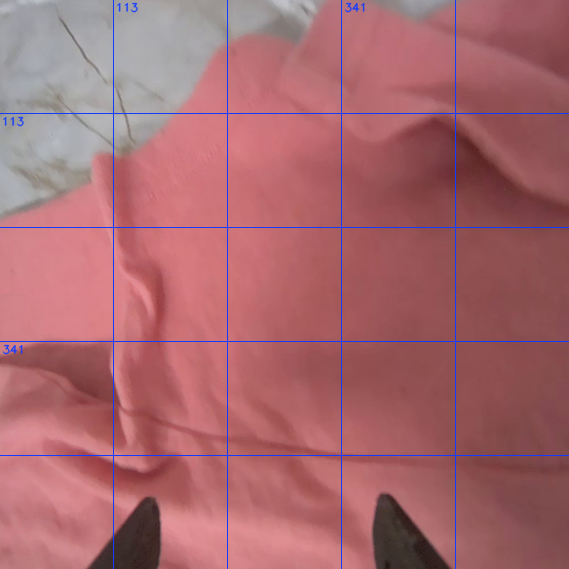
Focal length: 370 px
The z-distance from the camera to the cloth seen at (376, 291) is 5 inches.
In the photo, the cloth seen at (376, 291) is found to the right of the gripper.
